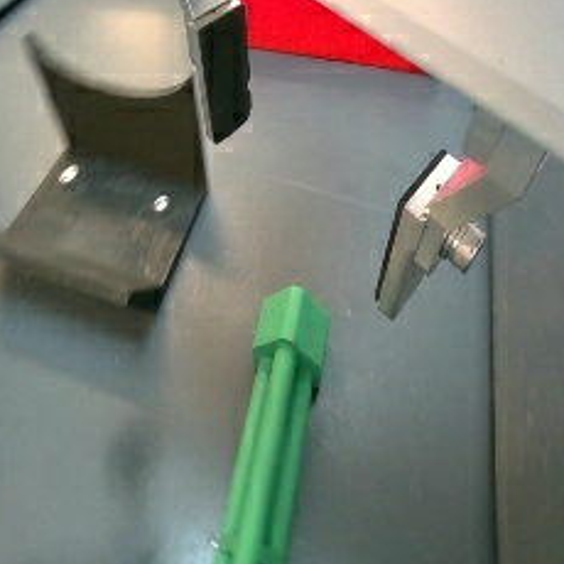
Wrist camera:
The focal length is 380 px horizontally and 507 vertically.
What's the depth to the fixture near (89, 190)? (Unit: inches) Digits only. 11.1
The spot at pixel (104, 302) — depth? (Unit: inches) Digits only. 9.7
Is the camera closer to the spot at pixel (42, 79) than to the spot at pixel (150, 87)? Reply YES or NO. YES
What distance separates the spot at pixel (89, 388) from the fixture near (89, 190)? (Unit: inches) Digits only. 4.7
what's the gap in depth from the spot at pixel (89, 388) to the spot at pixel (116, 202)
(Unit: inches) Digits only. 2.2
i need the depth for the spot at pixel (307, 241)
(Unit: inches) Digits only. 10.7
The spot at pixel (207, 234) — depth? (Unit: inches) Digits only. 10.8
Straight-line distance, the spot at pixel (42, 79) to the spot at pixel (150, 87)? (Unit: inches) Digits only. 4.1
